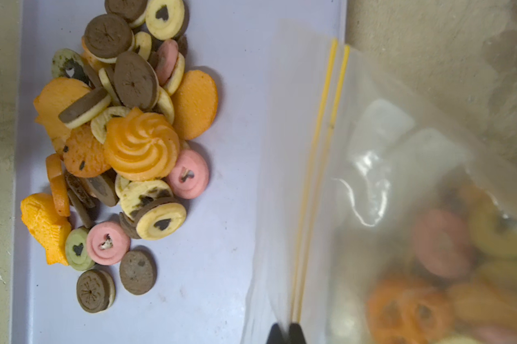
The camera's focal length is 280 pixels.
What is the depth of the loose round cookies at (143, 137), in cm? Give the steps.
Physical span ≈ 3.9 cm
Edge pixels: (133, 180), (150, 113)
Span in pixels = sqrt((150 - 133)^2 + (180 - 113)^2) = 69 px
Depth = focal length * physical span / span in pixels = 280 * 3.9 / 69 = 15.8 cm
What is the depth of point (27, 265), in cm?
24.1
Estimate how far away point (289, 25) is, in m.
0.166
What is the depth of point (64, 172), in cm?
20.8
